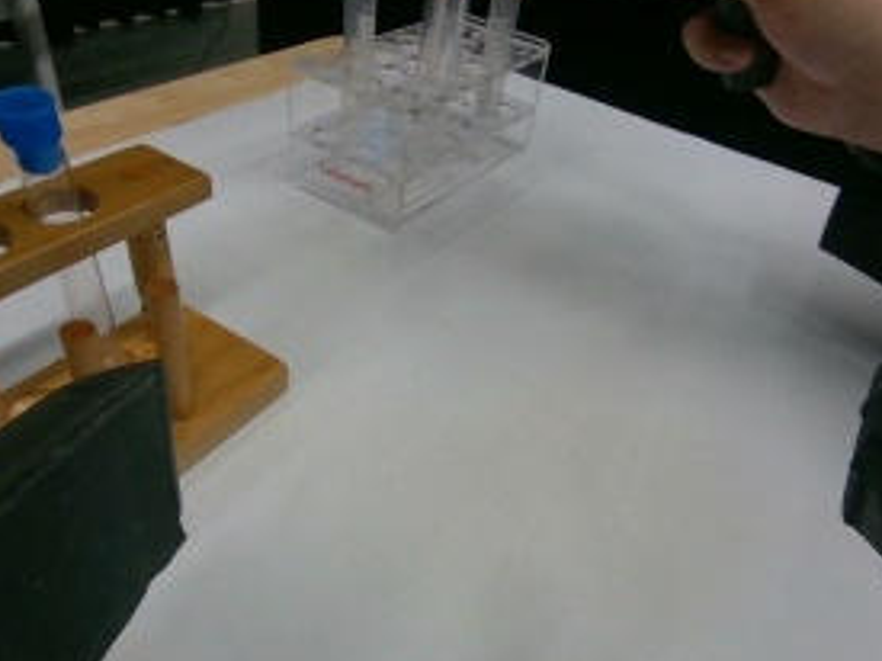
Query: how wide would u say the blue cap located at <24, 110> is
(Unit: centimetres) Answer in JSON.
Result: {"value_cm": 1.5}
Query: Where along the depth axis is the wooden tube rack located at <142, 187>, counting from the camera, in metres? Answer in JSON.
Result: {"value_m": 0.231}
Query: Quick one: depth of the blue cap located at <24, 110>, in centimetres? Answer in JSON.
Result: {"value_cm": 18.9}
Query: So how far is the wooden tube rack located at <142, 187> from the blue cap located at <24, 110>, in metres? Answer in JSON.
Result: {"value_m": 0.046}
